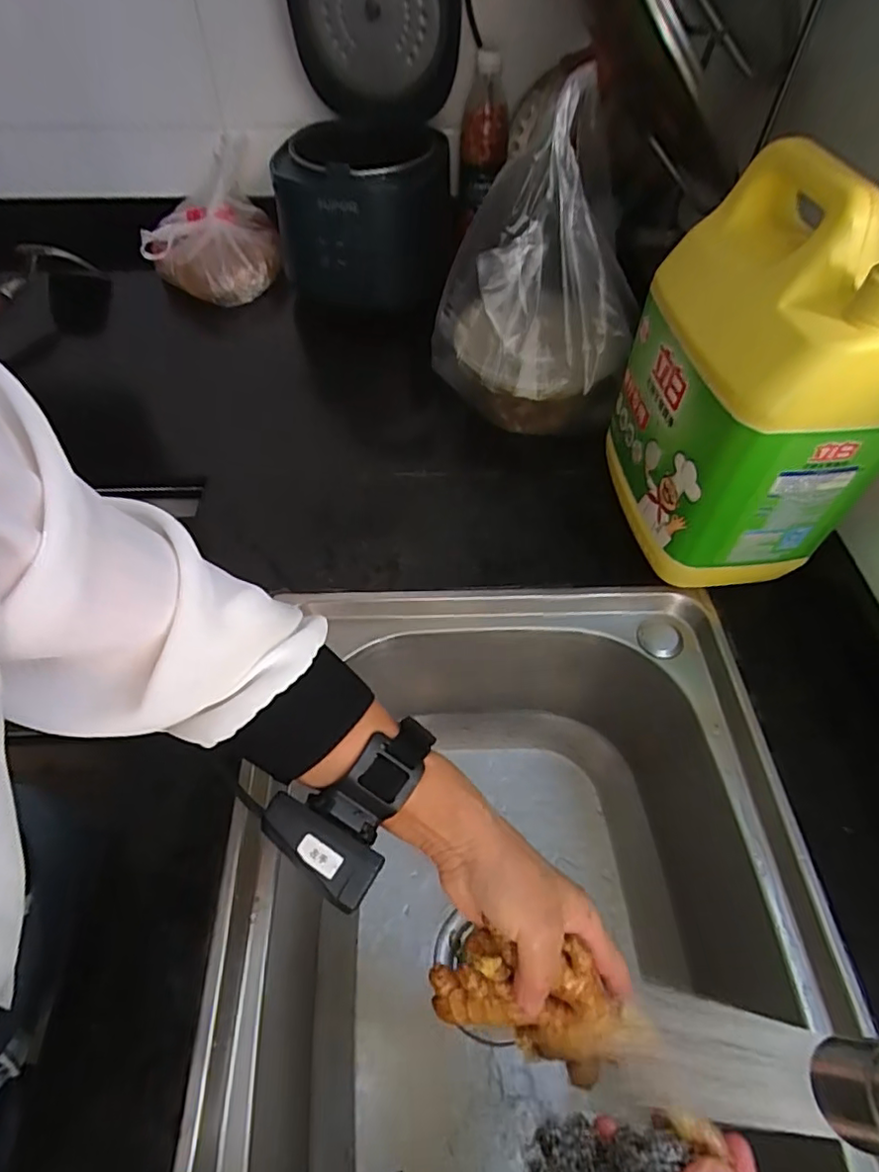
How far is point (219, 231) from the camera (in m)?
0.688
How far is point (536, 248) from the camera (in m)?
0.476
